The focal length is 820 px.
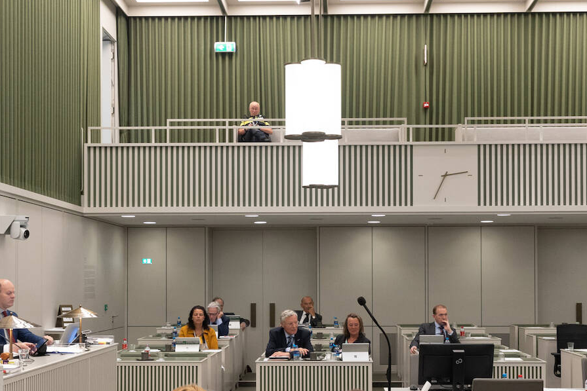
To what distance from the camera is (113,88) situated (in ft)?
50.2

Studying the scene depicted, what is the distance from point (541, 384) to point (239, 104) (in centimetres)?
1081

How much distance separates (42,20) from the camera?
11.3 meters

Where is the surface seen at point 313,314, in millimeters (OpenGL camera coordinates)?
(312, -1825, -12406)

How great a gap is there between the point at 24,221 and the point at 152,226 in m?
5.60

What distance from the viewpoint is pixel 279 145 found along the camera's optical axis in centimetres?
1297

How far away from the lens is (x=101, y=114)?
14.7 meters

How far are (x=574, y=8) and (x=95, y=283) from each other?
10.00 m

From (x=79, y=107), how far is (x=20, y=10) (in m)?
2.78

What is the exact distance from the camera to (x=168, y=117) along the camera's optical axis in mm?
15741

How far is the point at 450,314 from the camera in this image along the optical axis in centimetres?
1481

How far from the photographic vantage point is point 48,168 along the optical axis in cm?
1140

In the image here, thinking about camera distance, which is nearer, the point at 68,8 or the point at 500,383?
the point at 500,383

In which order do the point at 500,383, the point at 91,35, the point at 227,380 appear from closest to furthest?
the point at 500,383
the point at 227,380
the point at 91,35

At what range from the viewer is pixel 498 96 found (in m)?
15.5

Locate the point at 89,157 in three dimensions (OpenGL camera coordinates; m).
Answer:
(-3.23, 0.59, -13.11)

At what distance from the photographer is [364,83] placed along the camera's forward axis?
1561 cm

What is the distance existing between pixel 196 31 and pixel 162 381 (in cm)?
847

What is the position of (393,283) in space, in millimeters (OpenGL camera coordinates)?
(1842, -1630, -14867)

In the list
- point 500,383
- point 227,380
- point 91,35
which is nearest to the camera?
point 500,383

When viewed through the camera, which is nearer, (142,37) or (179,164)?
(179,164)

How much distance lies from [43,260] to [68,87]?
117 inches

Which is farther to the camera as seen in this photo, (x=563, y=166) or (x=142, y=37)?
(x=142, y=37)
